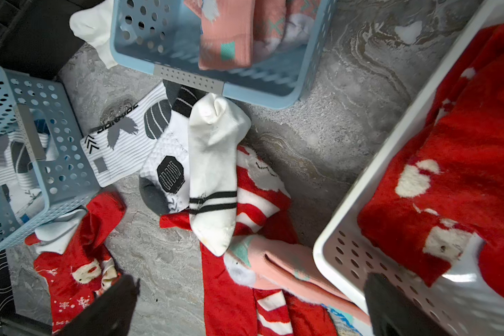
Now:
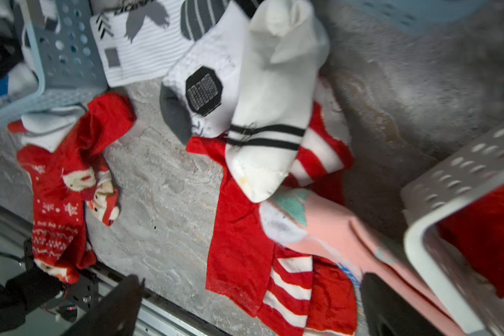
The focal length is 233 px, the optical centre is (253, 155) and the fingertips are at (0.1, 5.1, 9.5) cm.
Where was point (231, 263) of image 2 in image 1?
[224, 317]
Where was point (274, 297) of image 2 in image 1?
out of view
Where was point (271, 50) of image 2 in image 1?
[208, 135]
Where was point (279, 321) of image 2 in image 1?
out of view
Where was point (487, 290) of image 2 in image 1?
[418, 282]
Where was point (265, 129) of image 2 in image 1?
[209, 198]
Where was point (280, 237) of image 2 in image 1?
[240, 280]
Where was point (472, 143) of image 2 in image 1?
[365, 166]
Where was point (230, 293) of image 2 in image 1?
out of view
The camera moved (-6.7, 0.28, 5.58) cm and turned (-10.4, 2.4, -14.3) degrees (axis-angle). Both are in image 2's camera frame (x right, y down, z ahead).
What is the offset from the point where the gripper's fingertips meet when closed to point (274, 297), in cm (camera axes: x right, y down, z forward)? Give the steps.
Match in image 1: out of view, so can't triangulate
Estimated depth ≈ 26.4 cm
Right of the camera ≈ 2.3 cm
Down from the camera ≈ 15.1 cm
From the fingertips = (right, down, depth) - fingertips = (2.3, 15.1, 26.4) - (0.1, 5.1, 9.5) = (2.2, 10.0, 16.9) cm
Between the fingers? no
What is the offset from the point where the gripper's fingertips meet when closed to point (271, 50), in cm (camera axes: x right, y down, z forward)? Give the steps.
Match in image 1: (208, 135)
Lens distortion: small
Without the rotation = (208, 135) rotated by (10.4, -2.4, 14.3) degrees = (208, 79)
Parallax in x = 208 - 271 = -63 px
Pixels from centre = 208 - 253 = -45 px
Depth = (focal length · move right - pixels from centre · move ahead) / parallax = (233 · (-6.7) - (-45) · 5.58) / (-63) = (-1561.1 - (-251.1)) / (-63) = -1310 / (-63) = 20.8 cm
Right of the camera ≈ 1.6 cm
Down from the camera ≈ -8.7 cm
From the fingertips = (right, down, depth) - fingertips = (1.6, -8.7, 20.8) - (0.1, 5.1, 9.5) = (1.5, -13.8, 11.3) cm
Between the fingers? no
